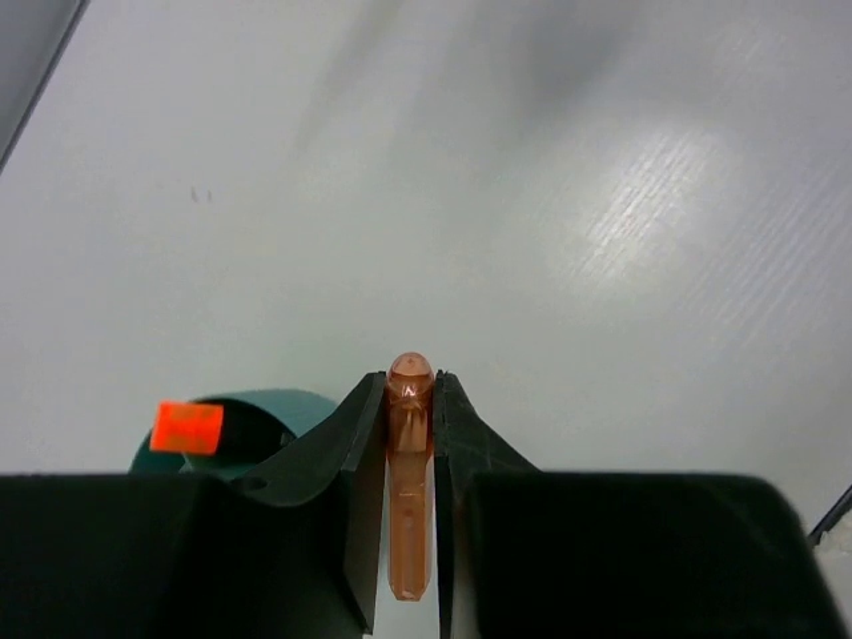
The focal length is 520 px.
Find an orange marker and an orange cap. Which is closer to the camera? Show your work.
Orange marker: pixel (409, 386), depth ≈ 12.6 cm
Orange cap: pixel (184, 426), depth ≈ 27.4 cm
Compare the depths: 12.6 < 27.4
Closer: orange marker
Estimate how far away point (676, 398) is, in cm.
30.2
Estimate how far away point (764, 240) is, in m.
0.29
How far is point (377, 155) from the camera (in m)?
0.36
